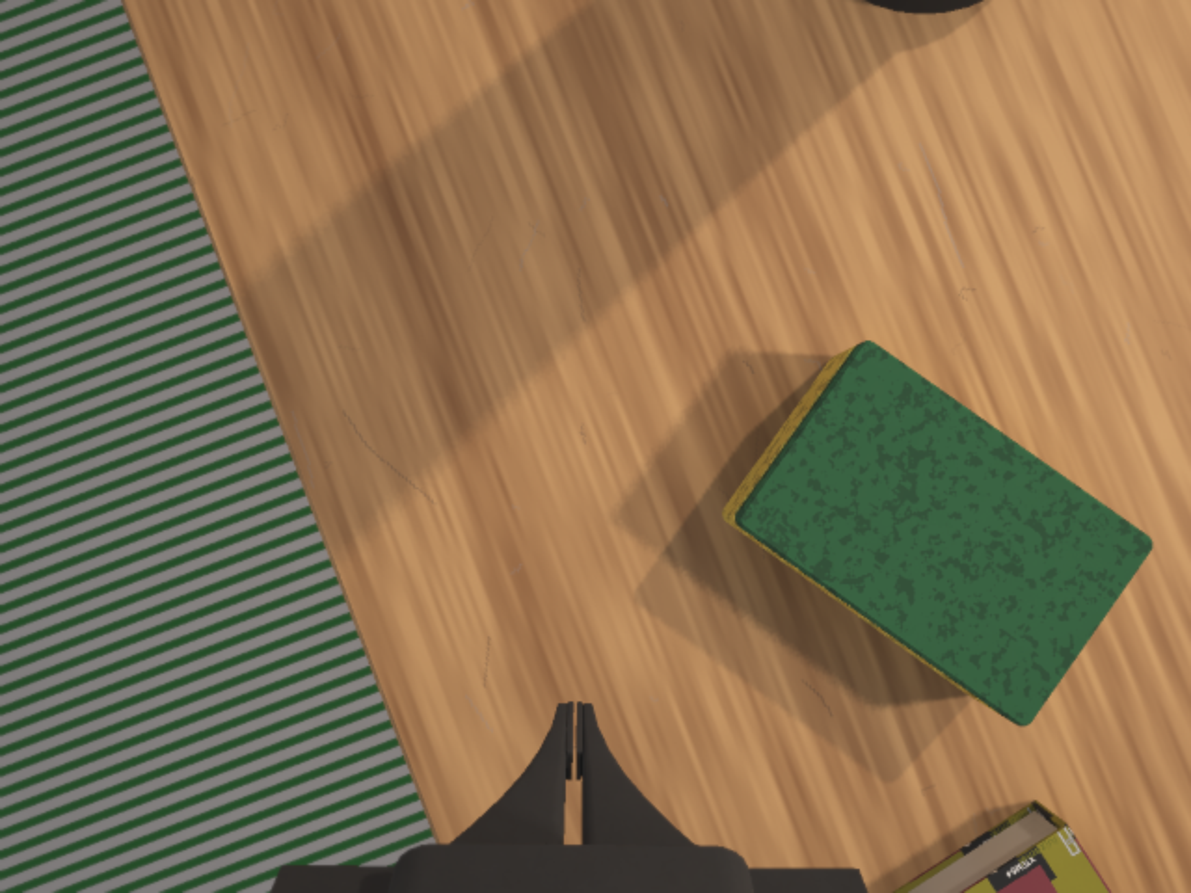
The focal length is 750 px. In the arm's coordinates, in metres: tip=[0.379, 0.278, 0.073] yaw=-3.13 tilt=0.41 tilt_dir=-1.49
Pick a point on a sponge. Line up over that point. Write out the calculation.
Sponge: pixel (938, 531)
Going straight down, the gripper lands at: (583, 638)
Error right in the image ≈ 0.099 m
Error up in the image ≈ 0.039 m
Image right, in the arm's axes = (cos(yaw), sin(yaw)) = (cos(-3.13), sin(-3.13)) = (-1.000, -0.012)
Image up, in the arm's axes = (-sin(yaw), cos(yaw)) = (0.012, -1.000)
Move = error right * image right + error up * image up = 0.099 * (-1.000, -0.012) + 0.039 * (0.012, -1.000) = (-0.099, -0.040) m
Target = tip + move = (0.379, 0.278) + (-0.099, -0.040) = (0.280, 0.238) m
Length of the move = sqrt((-0.099)^2 + (-0.040)^2) = 0.107 m
Lined up before the move (within 0.02 m)? 0.107 >= 0.02, so no
